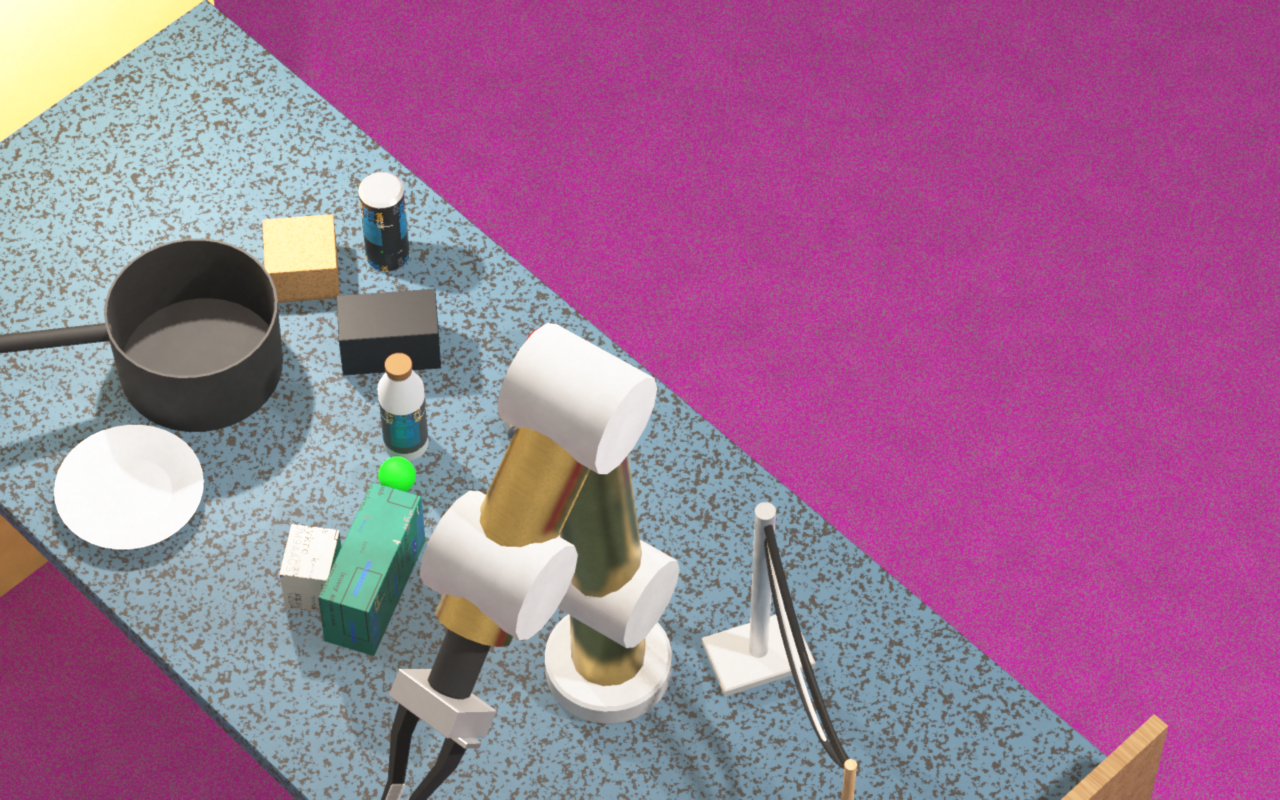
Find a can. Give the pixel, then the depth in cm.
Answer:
(384, 221), 425.5 cm

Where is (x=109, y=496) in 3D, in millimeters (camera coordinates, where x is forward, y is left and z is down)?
(4154, 611, 111)

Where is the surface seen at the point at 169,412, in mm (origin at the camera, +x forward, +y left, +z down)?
(4180, 545, 14)

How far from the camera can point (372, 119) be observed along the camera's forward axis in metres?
5.61

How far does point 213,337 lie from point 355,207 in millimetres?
254

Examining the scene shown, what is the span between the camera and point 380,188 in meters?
4.24

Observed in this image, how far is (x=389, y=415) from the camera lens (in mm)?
4115

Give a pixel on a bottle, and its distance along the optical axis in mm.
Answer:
(402, 409), 4099 mm

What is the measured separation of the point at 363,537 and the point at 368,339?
29.0 cm

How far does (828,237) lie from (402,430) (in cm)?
148.6

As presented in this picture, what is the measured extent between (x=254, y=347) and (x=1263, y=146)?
1958mm

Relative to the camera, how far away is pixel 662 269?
17.874 feet

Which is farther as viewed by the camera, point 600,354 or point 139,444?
point 139,444

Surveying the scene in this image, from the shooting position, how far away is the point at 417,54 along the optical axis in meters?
5.69

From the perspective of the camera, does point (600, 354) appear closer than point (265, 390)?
Yes

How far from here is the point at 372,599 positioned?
156.25 inches

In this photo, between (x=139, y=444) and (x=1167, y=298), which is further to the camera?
(x=1167, y=298)

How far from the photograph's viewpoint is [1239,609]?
16.751 ft

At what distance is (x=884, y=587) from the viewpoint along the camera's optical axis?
13.410ft
